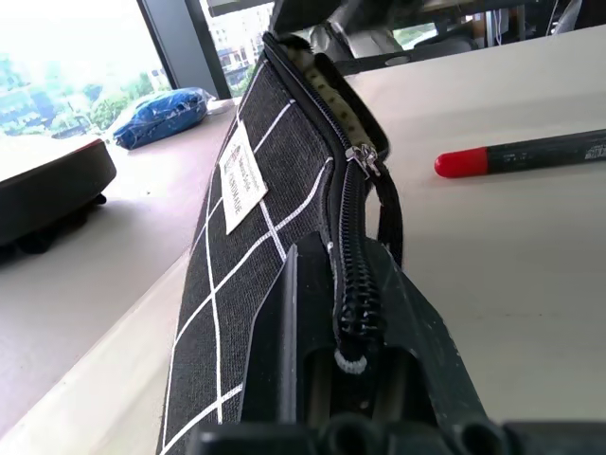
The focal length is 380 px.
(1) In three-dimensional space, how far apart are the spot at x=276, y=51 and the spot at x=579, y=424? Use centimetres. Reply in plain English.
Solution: Straight line: 15.9 centimetres.
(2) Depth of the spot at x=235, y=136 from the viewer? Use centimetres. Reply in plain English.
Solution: It's roughly 19.9 centimetres from the lens.
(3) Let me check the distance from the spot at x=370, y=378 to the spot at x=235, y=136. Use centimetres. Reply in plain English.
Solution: They're about 16.3 centimetres apart.
